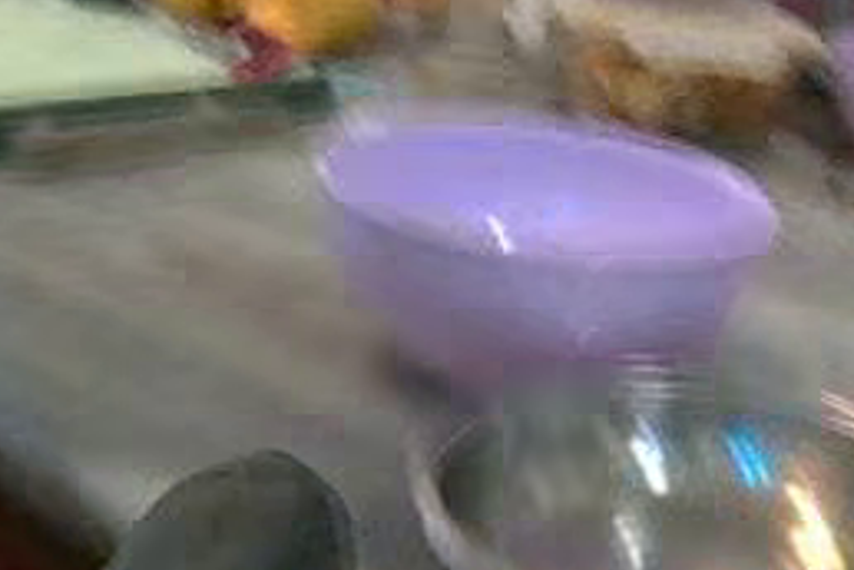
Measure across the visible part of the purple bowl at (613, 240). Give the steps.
True size ~ 13.1 cm
Endpoints: (344, 264), (776, 226)
Size in the image = sqrt((776 - 344)**2 + (264 - 226)**2) = 434 px
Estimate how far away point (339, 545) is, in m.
0.10
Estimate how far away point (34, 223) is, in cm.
50.9
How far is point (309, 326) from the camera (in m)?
0.45
